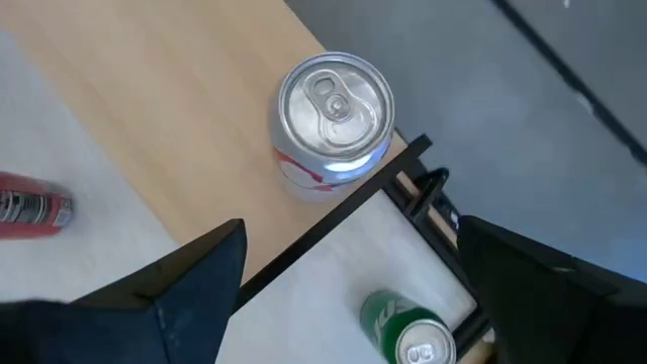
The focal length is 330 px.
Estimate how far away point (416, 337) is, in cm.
30.3
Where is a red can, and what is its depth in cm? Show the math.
Position in the image: (34, 201)
Edge pixels: (36, 179), (36, 236)
Span in pixels = 236 - 179 = 57 px
True span ~ 5.8 cm
Depth = focal length * true span / span in pixels = 330 * 5.8 / 57 = 33.6 cm
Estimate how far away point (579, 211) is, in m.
1.347
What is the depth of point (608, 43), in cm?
147.9
